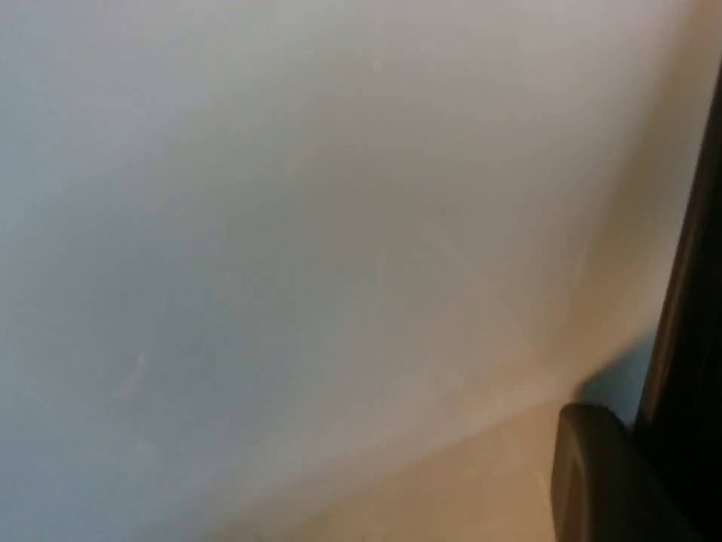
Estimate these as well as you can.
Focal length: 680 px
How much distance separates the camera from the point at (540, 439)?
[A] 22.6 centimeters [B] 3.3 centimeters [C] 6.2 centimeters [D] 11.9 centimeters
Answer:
[D] 11.9 centimeters
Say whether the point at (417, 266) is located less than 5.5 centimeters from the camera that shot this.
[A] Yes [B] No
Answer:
[B] No
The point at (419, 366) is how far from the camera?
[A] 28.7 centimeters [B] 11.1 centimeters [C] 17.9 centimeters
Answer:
[B] 11.1 centimeters
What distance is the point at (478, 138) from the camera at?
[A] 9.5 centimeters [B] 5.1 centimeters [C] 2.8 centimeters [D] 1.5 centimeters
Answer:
[A] 9.5 centimeters
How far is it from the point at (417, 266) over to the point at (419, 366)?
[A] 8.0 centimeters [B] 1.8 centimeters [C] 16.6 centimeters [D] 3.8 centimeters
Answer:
[B] 1.8 centimeters
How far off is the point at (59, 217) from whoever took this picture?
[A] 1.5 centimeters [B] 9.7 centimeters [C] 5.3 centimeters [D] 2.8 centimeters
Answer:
[B] 9.7 centimeters
